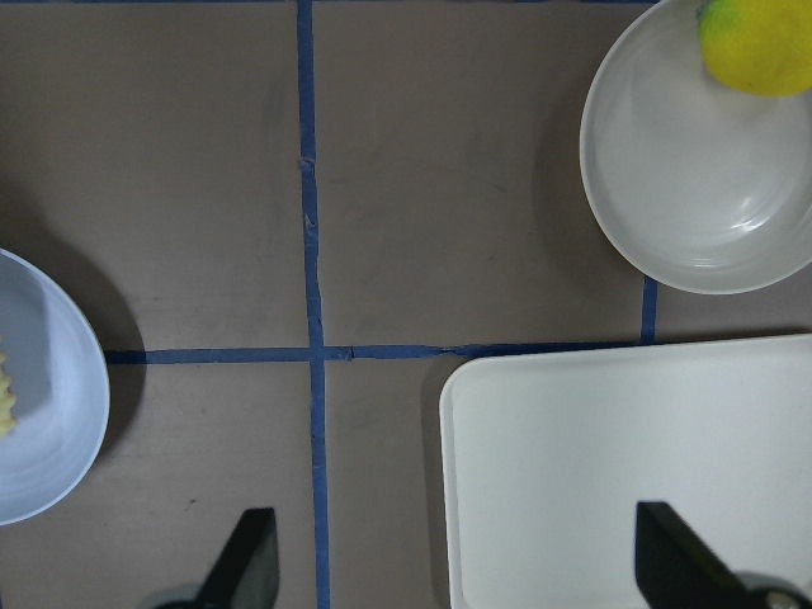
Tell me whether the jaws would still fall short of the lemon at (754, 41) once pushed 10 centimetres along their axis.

yes

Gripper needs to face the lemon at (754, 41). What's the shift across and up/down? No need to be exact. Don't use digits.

right by nineteen centimetres and up by nineteen centimetres

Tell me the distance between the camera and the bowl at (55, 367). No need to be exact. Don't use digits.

forty-one centimetres

